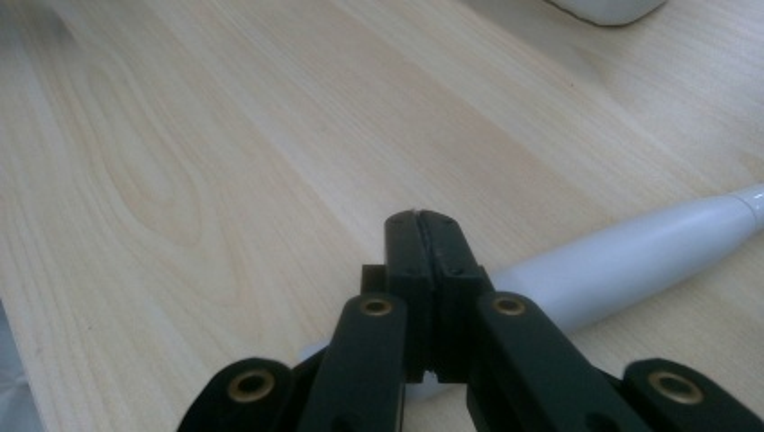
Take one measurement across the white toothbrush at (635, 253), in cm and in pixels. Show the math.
Real span ≈ 2.5 cm
Edge pixels: (623, 222), (652, 294)
Span in pixels = √((652 - 623)² + (294 - 222)²) = 78 px
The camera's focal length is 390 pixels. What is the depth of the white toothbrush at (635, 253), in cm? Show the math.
Distance = focal length × real span / span in pixels = 390 × 2.5 / 78 = 12.5 cm
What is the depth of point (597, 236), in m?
0.13
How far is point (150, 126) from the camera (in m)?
0.18
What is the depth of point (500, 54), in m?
0.20
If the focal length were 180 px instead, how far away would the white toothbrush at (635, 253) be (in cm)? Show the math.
Distance = focal length × real span / span in pixels = 180 × 2.5 / 78 = 5.8 cm
